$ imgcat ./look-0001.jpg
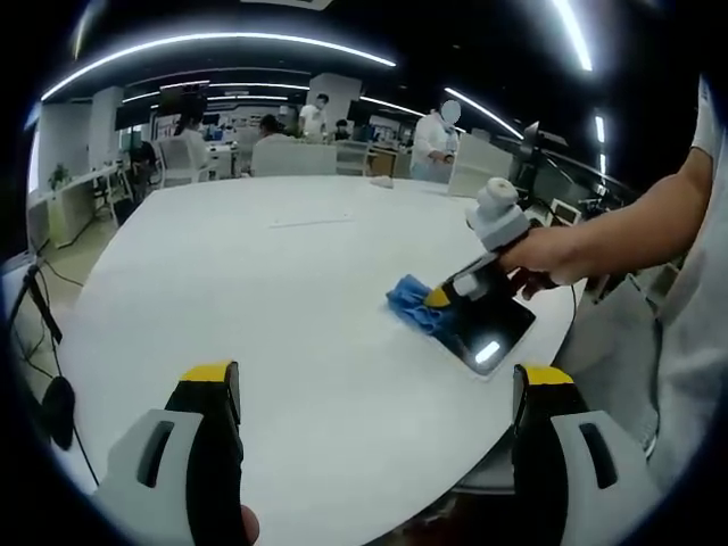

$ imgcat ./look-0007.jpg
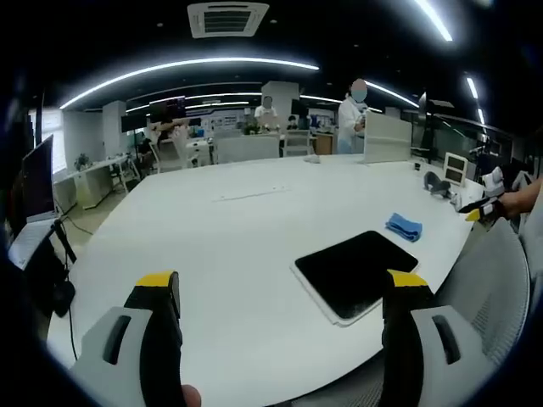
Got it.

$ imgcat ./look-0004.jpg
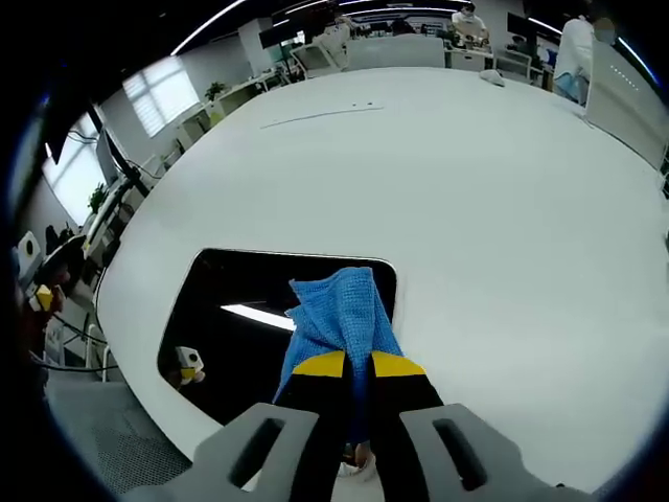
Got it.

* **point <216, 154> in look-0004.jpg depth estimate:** 431 mm
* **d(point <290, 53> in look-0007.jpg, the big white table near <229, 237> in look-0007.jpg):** 4656 mm
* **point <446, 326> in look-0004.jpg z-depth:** 132 mm
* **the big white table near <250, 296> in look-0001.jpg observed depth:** 347 mm
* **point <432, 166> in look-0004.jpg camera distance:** 225 mm
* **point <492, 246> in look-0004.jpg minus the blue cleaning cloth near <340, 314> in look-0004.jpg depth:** 47 mm
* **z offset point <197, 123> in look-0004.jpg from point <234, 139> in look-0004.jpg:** 2894 mm
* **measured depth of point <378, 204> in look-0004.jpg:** 207 mm
